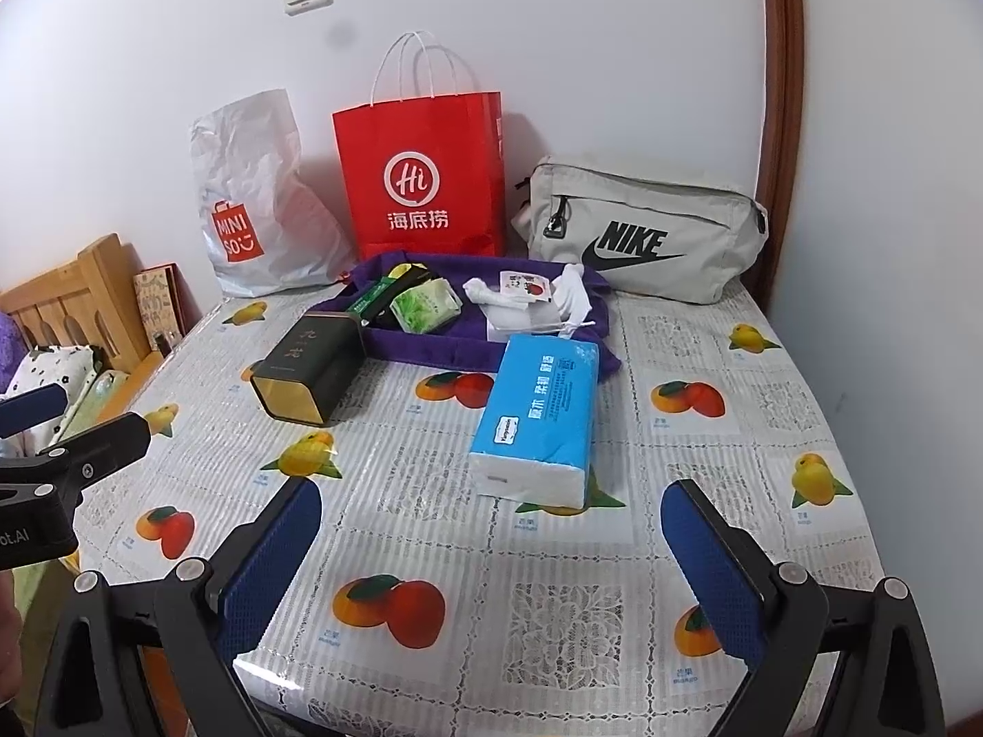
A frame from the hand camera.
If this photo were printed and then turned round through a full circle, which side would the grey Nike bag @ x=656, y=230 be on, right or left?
Right
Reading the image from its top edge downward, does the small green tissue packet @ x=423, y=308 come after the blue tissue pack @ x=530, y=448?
No
